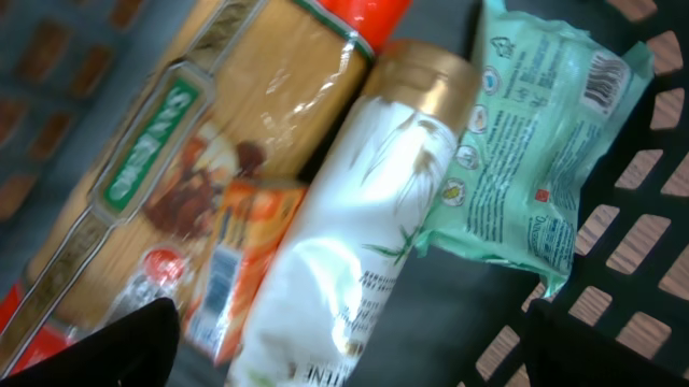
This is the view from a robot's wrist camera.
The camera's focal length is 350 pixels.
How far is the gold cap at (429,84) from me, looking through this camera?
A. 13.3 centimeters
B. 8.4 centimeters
A
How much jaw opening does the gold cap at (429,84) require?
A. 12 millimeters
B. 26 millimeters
B
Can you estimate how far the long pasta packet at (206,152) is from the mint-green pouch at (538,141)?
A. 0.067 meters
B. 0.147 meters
B
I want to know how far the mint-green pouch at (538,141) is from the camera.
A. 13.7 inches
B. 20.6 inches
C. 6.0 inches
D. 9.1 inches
C
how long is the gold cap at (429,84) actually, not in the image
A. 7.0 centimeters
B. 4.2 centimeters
B
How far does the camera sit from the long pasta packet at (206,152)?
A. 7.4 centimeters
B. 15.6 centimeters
B
